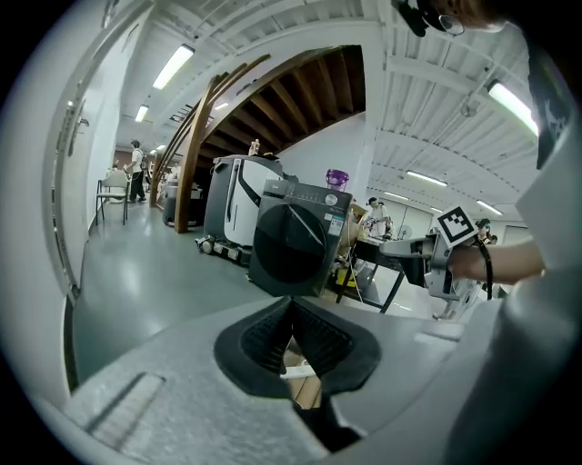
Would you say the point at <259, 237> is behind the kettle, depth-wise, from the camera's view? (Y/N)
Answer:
The camera can't see the kettle from here.
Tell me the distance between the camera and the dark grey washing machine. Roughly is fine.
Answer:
3 ft.
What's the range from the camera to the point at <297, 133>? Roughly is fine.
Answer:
7 ft.
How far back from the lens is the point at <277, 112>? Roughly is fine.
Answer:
5 ft.
